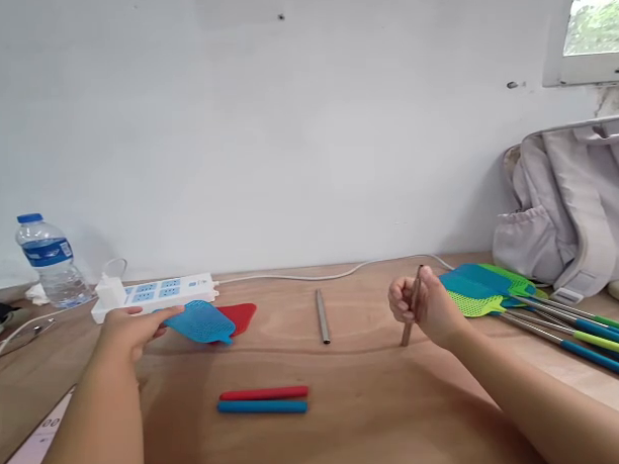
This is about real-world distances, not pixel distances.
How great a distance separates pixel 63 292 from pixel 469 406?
0.70 m

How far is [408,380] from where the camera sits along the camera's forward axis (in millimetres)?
361

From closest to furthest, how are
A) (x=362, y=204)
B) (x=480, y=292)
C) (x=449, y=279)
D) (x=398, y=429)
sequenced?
1. (x=398, y=429)
2. (x=480, y=292)
3. (x=449, y=279)
4. (x=362, y=204)

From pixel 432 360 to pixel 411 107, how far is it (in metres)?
0.55

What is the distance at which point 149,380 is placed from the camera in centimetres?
40.4

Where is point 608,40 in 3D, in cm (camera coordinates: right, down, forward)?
(58.3, -49.3, 61.9)

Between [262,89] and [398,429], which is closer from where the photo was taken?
[398,429]

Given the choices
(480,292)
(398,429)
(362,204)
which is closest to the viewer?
(398,429)

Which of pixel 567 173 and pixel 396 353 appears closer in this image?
pixel 396 353

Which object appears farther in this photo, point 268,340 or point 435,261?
point 435,261

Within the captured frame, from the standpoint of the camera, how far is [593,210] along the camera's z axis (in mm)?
516

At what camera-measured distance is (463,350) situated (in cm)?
32.9

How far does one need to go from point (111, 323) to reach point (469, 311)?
47.8 centimetres

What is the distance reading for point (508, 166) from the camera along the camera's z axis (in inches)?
25.22

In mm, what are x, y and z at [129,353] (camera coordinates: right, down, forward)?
(-180, 161, 326)

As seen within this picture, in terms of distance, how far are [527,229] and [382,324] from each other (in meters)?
0.32

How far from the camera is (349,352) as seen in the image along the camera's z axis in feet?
1.39

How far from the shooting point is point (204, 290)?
0.59 meters

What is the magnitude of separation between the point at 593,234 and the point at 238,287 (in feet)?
1.98

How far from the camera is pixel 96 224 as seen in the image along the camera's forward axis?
0.65 metres

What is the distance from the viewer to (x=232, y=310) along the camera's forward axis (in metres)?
0.55

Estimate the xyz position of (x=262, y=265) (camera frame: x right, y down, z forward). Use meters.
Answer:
(-0.099, 0.092, 0.678)

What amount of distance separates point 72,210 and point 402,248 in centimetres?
68.4
